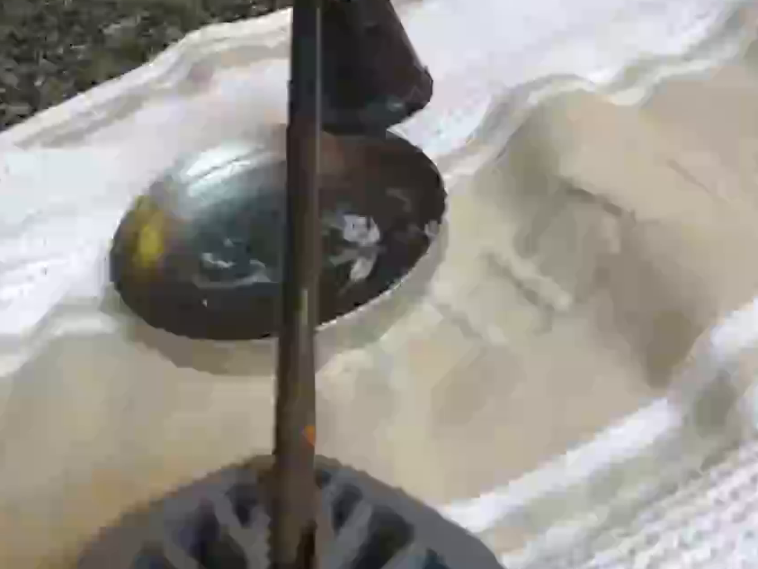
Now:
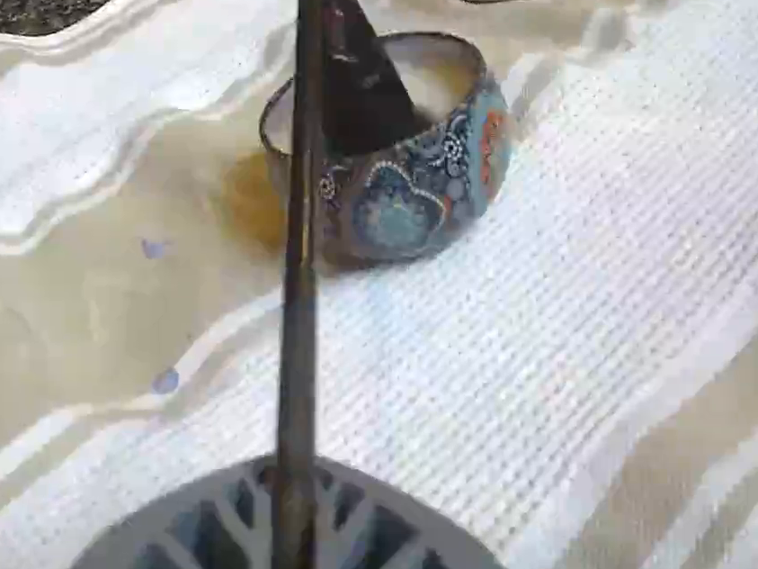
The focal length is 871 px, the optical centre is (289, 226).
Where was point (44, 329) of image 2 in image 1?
[707, 185]
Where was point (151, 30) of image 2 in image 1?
out of view
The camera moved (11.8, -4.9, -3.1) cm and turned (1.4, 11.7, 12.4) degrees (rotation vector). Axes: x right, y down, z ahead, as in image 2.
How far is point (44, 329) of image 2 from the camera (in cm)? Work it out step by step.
Same point in image 1: (707, 185)
Lens distortion: too large to triangulate
Depth ≈ 24.1 cm
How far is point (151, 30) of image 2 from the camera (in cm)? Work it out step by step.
Same point in image 1: out of view, so can't triangulate
Depth ≈ 36.6 cm
